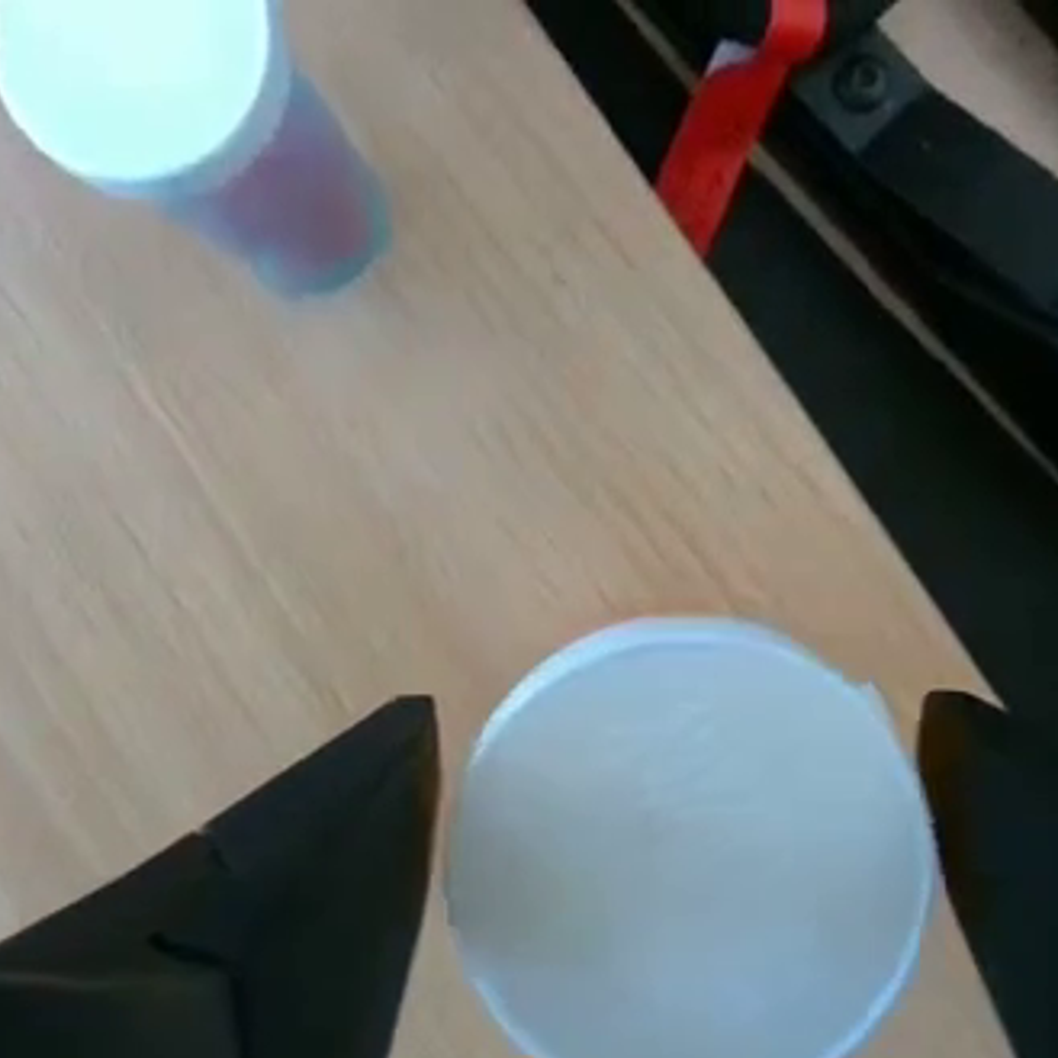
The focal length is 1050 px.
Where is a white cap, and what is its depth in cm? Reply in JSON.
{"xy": [143, 82], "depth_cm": 9.6}
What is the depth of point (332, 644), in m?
0.17
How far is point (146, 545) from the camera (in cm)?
16.3
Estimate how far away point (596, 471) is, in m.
0.16
